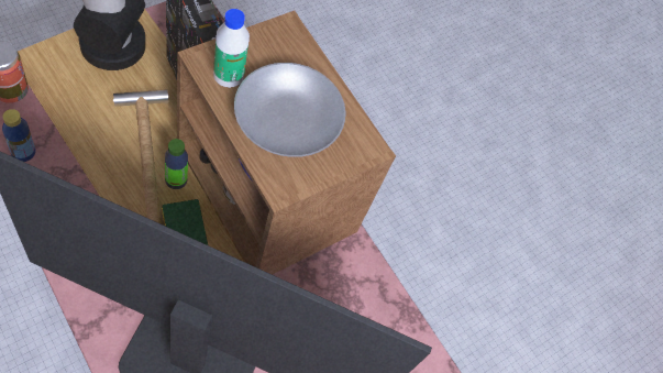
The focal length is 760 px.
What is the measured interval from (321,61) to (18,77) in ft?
2.013

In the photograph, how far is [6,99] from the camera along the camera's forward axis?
150.2 cm

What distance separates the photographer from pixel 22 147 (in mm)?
1423

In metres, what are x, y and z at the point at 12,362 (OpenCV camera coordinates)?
(-0.876, 0.484, 2.072)

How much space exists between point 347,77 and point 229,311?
1768 millimetres

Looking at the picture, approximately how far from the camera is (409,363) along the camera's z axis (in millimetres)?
965

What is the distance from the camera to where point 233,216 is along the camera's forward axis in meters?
1.479

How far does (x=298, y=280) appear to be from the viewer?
1.458 meters

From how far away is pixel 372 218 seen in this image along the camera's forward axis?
2.483m

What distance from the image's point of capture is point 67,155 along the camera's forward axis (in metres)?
1.489

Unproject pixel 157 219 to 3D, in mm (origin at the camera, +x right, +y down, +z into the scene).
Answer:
(-329, 63, 1434)

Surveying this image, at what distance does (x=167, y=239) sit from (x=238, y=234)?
0.529m

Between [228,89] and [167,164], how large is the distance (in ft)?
0.790

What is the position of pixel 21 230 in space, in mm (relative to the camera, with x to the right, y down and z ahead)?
(-467, 66, 1130)

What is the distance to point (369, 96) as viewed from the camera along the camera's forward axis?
2.709 metres

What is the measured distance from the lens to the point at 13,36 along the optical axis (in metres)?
2.557

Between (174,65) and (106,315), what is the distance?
54.4 centimetres
